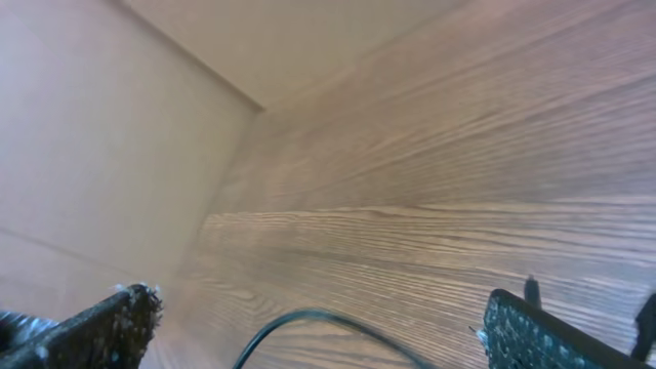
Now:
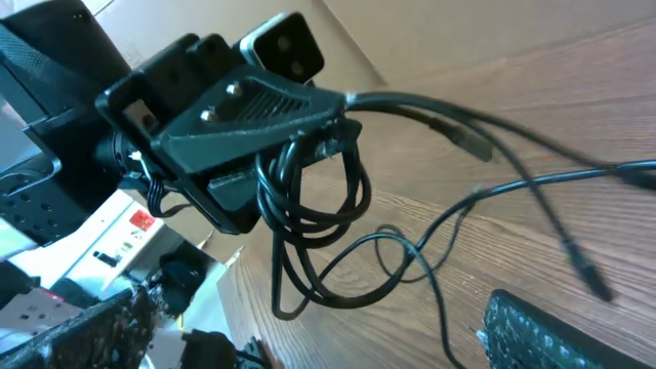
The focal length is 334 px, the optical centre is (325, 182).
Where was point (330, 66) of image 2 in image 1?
[202, 103]
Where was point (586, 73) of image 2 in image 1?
[412, 63]
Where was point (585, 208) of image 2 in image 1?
[435, 176]
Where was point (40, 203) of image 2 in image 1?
moved
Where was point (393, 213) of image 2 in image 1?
[290, 230]
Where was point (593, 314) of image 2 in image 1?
[458, 264]
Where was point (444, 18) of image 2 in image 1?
[292, 39]
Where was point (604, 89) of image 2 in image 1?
[427, 73]
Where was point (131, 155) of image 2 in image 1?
out of view
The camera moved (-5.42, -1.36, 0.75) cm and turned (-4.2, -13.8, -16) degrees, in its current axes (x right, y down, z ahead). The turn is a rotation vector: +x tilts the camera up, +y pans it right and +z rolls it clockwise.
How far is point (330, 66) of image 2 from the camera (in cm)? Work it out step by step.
Same point in image 1: (202, 103)
Lens distortion: small
Corrected for the turn = (202, 103) rotated by (4.2, 13.8, 16) degrees = (313, 62)
Parallax in x = 313 - 330 = -17 px
Pixels from centre = 313 - 325 = -12 px
Depth = (focal length * move right - pixels from centre * move ahead) / parallax = (334 * (-5.42) - (-12) * 0.75) / (-17) = (-1810.28 - (-9)) / (-17) = -1801.28 / (-17) = 106.0 cm
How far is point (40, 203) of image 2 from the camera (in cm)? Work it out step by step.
Same point in image 1: it moved, so can't triangulate
Depth by eye: about 23.1 cm
